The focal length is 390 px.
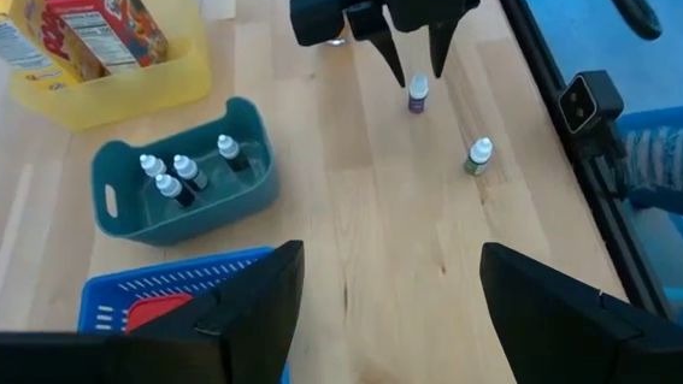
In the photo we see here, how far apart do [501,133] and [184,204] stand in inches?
12.71

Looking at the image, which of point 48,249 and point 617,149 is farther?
point 48,249

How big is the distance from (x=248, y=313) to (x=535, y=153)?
1.241 feet

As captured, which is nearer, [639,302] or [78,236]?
[639,302]

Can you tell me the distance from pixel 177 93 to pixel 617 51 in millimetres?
1636

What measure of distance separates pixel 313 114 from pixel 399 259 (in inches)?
7.15

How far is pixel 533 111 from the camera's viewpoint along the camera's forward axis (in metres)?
0.399

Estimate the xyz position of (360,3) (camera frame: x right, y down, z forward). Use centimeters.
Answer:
(1.5, -14.8, 30.3)

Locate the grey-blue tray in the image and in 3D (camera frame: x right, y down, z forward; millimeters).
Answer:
[124,193], at (-204, 1, 373)

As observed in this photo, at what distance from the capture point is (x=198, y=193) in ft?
1.289

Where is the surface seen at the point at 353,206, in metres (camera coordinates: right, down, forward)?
(0.012, 0.014, 0.373)

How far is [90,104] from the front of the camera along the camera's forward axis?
41.0 centimetres

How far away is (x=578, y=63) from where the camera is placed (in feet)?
4.648

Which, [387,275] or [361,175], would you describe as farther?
[361,175]

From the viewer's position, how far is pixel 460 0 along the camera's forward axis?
247 millimetres

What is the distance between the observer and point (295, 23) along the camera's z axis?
0.962 feet

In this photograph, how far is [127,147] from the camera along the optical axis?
370mm

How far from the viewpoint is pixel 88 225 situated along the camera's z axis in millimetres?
394

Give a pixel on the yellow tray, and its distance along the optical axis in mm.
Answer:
(189, 59), 394 mm
